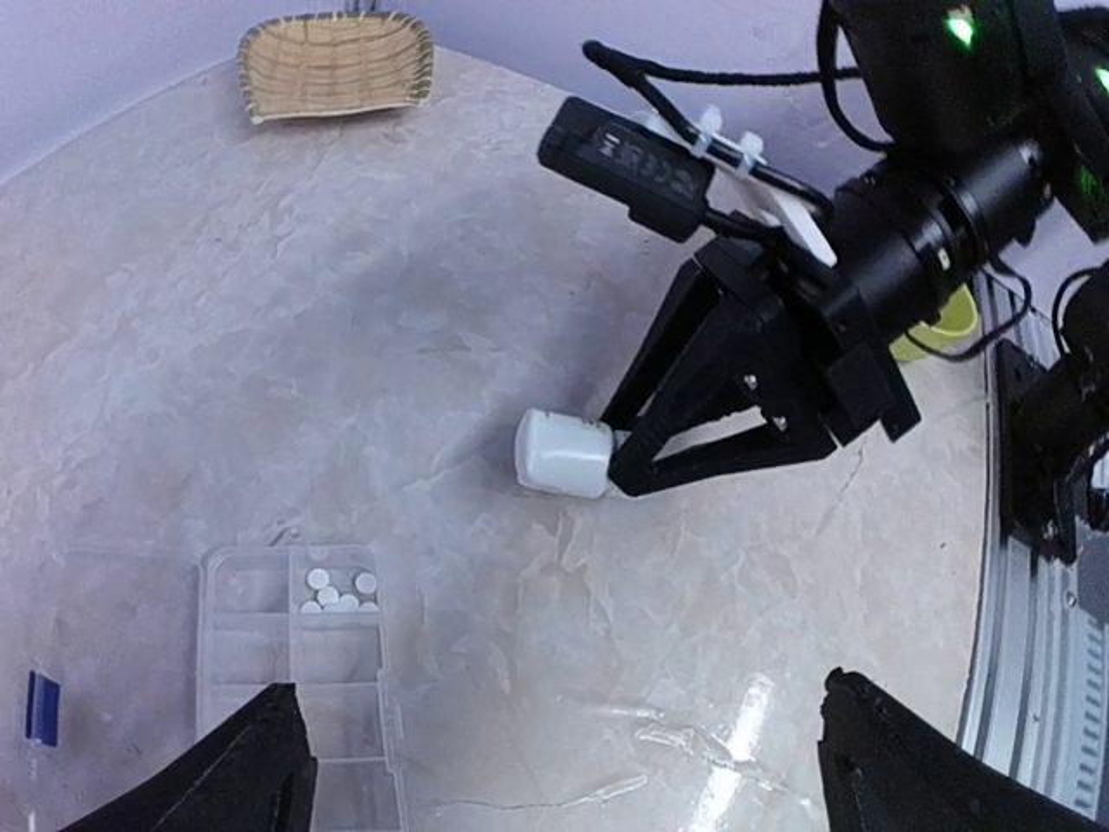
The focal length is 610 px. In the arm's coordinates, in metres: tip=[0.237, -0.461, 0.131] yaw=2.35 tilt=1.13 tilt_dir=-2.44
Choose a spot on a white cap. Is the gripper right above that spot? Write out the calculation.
White cap: at (564, 451)
Spot straight below the gripper: (506, 775)
Offset right in the image ~ 0.013 m
Offset up in the image ~ 0.105 m
Image right, in the arm's axes = (cos(yaw), sin(yaw)) = (cos(2.35), sin(2.35)) = (-0.703, 0.711)
Image up, in the arm's axes = (-sin(yaw), cos(yaw)) = (-0.711, -0.703)
Move = offset right * image right + offset up * image up = 0.013 * (-0.703, 0.711) + 0.105 * (-0.711, -0.703) = (-0.084, -0.065) m
Goal = tip + move = (0.237, -0.461) + (-0.084, -0.065) = (0.153, -0.526) m
Distance to move = sqrt((-0.084)**2 + (-0.065)**2) = 0.106 m
Lined up (within 0.02 m)? 0.106 >= 0.02, so no
